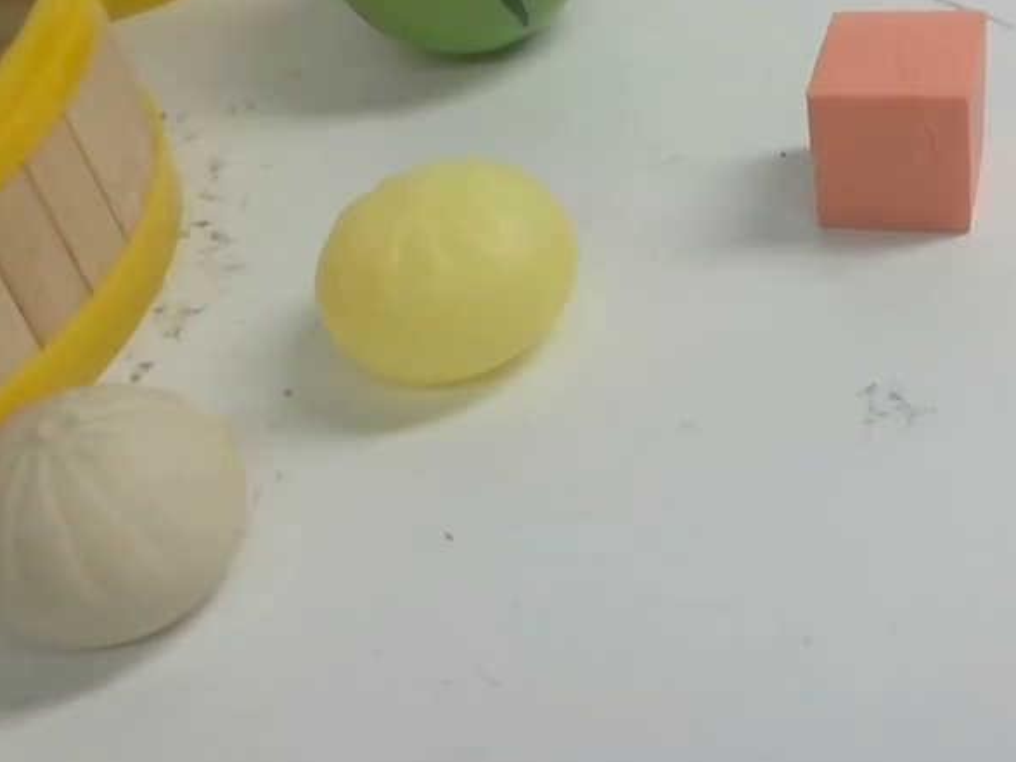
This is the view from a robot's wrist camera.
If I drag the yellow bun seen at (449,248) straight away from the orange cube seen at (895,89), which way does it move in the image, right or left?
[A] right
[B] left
B
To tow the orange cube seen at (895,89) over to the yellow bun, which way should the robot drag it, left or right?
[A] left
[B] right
A
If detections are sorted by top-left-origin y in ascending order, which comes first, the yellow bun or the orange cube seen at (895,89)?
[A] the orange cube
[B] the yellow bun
A
